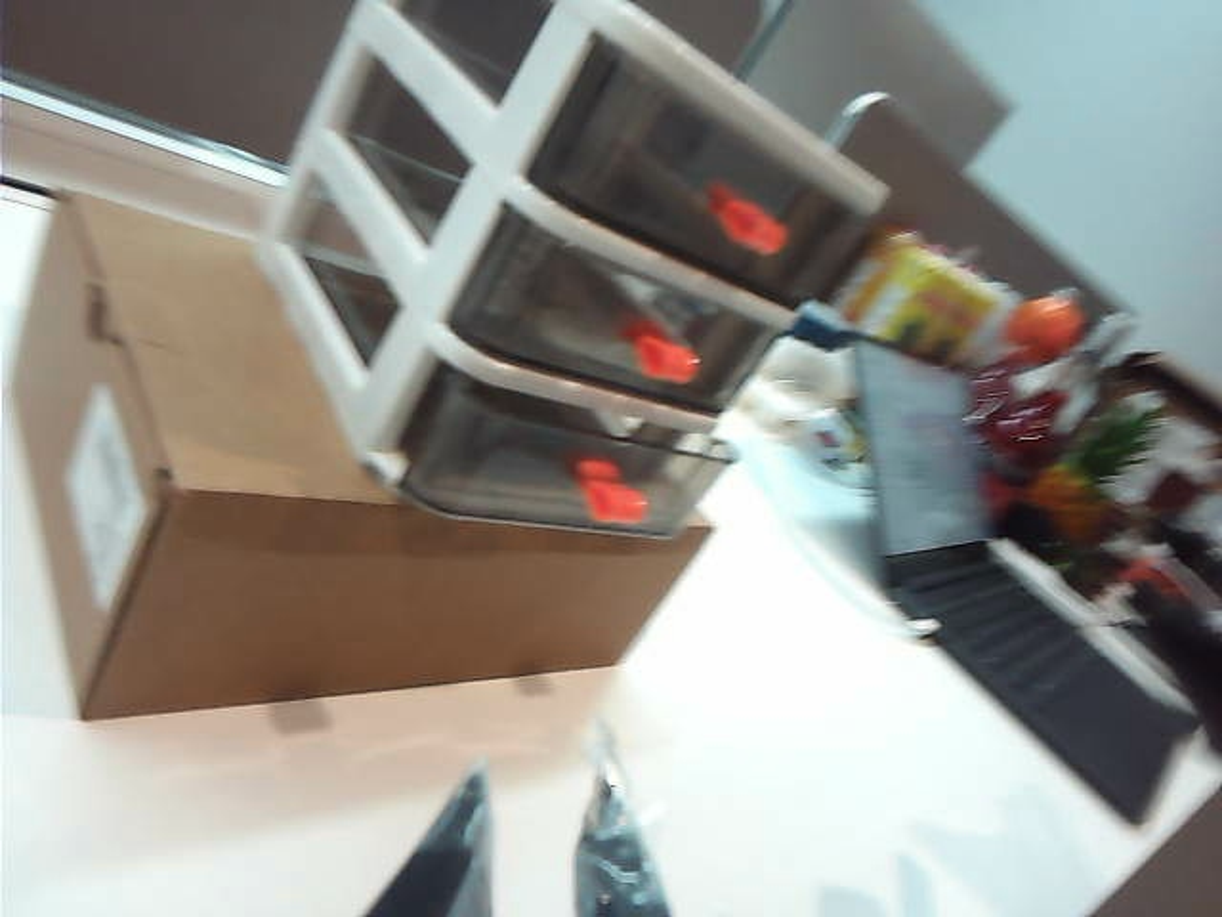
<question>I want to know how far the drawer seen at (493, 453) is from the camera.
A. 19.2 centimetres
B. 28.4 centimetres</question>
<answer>B. 28.4 centimetres</answer>
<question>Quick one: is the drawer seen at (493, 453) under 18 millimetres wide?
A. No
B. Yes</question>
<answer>A. No</answer>
